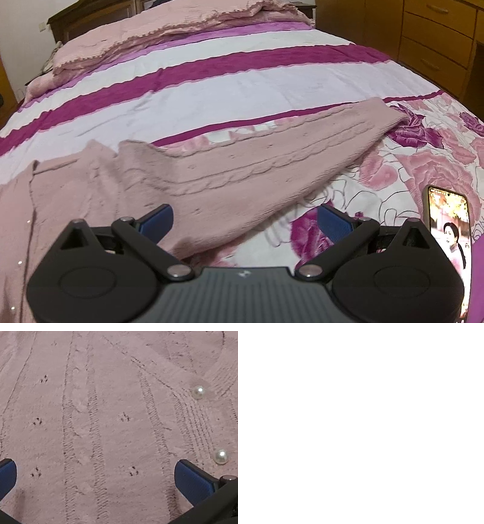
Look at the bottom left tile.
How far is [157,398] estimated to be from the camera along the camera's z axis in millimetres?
220

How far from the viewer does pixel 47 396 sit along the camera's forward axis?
219 millimetres

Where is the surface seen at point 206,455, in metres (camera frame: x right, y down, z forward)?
(0.070, 0.023, 0.190)

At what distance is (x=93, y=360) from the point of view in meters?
0.246

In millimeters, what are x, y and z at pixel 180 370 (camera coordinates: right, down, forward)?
(62, -56, 240)

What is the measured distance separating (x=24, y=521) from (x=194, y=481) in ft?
0.382

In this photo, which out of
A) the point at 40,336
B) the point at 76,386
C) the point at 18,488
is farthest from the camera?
the point at 40,336

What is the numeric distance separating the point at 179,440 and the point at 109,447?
0.057 meters

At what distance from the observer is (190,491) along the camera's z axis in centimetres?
12.4

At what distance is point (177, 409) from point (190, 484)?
0.102m

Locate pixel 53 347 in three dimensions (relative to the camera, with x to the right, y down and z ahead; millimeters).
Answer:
(-71, -87, 256)

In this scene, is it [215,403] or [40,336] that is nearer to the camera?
[215,403]

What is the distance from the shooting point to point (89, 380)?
231mm

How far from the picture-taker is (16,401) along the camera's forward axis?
0.706 feet

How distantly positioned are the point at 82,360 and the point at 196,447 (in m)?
0.141

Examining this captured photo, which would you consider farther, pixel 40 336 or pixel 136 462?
pixel 40 336

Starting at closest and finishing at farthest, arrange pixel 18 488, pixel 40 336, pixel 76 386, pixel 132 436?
pixel 18 488 < pixel 132 436 < pixel 76 386 < pixel 40 336

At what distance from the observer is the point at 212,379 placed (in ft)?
0.784

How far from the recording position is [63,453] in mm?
189

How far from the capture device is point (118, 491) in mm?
173

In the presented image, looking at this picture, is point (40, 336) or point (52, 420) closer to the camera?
point (52, 420)

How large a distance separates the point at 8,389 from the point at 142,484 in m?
0.152
